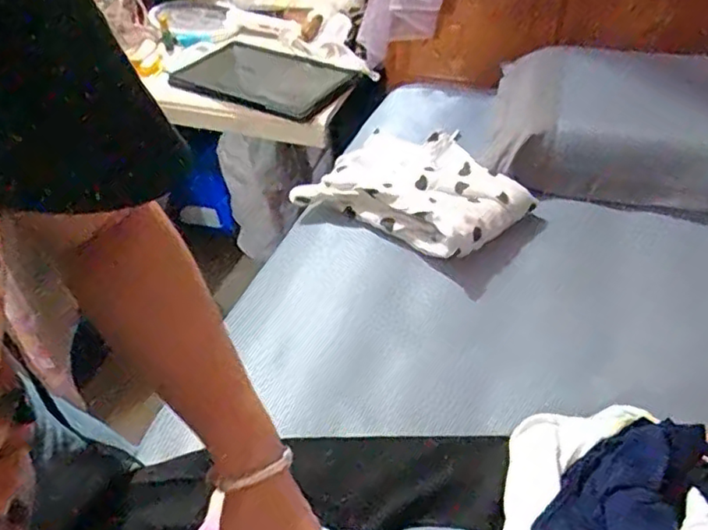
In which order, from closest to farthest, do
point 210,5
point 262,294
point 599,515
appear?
point 599,515
point 262,294
point 210,5

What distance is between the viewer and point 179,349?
41.5cm

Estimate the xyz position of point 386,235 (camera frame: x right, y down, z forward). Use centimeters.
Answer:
(4.6, -4.2, 88.9)

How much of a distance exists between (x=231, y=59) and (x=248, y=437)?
1245mm

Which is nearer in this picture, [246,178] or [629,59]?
[629,59]

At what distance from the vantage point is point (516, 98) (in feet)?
3.785

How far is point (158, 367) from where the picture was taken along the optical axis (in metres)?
0.417

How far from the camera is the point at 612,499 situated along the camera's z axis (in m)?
0.495

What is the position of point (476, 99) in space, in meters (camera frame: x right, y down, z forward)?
(0.239, -0.324, 1.217)

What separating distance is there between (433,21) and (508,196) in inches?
19.18

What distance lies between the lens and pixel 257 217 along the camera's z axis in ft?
4.576

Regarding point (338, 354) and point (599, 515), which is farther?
point (338, 354)

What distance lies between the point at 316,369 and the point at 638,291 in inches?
19.34

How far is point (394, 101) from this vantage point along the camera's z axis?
4.171 feet

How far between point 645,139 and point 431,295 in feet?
1.648

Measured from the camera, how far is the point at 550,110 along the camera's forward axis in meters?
1.201

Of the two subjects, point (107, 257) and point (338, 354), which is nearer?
point (107, 257)

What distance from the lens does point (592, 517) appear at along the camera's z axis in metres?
0.488

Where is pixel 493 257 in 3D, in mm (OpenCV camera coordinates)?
(184, -10, 820)

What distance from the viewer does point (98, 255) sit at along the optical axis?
402 mm

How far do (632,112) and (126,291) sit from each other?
936 millimetres

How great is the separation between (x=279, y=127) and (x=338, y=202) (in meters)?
0.346

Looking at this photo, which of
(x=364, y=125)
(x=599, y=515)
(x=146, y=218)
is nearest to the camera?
(x=146, y=218)
